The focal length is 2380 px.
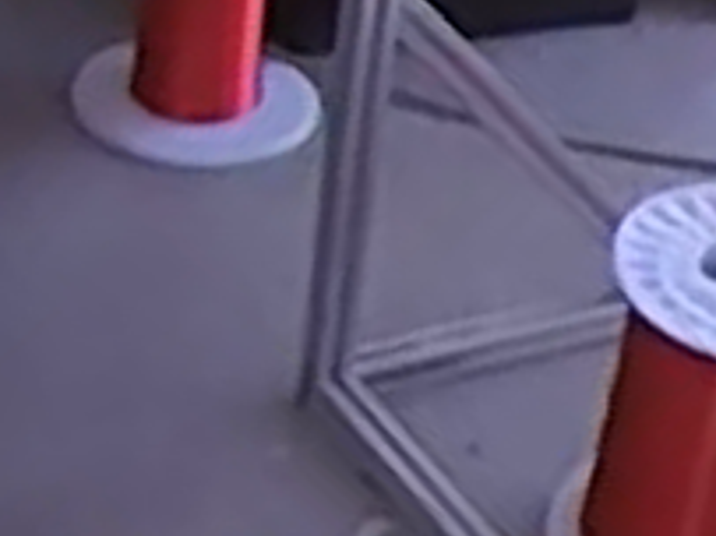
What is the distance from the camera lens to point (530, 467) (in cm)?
168.1

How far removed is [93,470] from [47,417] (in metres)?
0.065

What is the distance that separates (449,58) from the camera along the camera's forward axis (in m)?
2.037

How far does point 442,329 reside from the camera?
1.774 metres

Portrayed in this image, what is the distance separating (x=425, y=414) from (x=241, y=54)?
17.09 inches

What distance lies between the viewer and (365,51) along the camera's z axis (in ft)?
5.234

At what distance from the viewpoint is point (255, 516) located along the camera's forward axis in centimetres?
157.7

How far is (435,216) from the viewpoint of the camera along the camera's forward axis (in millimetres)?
1966

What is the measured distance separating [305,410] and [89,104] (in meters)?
0.415

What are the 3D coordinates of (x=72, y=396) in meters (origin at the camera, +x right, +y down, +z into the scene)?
(-0.200, 0.090, 1.659)

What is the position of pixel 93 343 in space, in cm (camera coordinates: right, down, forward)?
(-19.0, 5.5, 170.7)

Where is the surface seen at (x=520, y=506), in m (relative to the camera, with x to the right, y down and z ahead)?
(0.112, 0.164, 1.648)

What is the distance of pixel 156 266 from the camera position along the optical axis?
5.840ft

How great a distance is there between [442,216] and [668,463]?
483 mm

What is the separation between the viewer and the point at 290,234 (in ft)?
5.883

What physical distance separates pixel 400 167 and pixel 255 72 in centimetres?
14.9

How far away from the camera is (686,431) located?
1.501 metres
